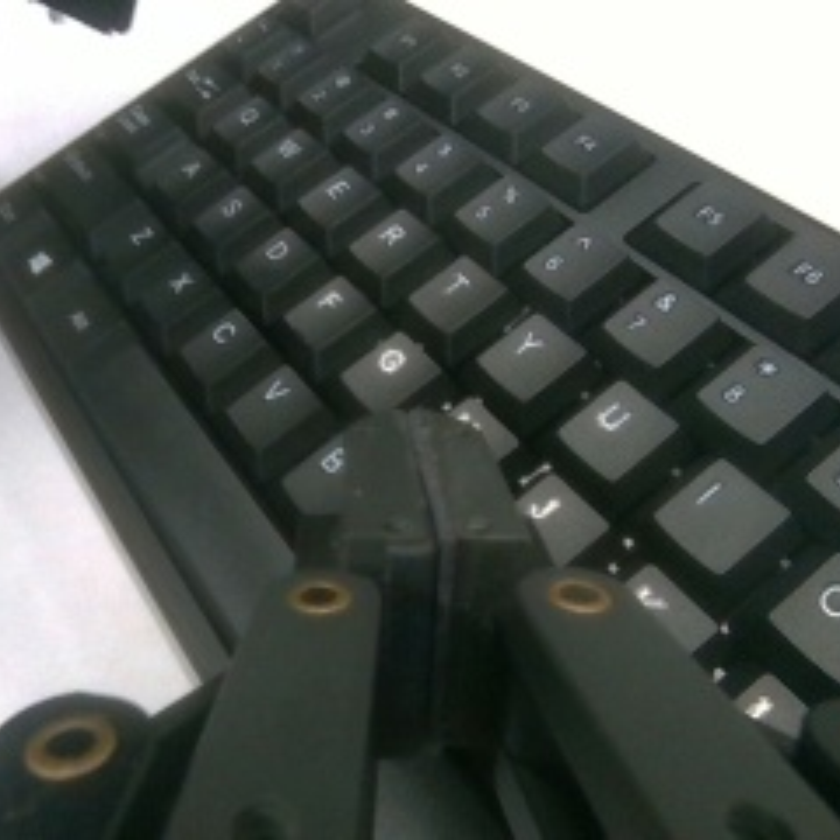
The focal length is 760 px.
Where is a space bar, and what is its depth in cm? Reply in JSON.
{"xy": [229, 551], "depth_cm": 12.4}
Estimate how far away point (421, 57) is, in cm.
17.4
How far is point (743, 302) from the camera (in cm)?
12.4
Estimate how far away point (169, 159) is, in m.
0.179
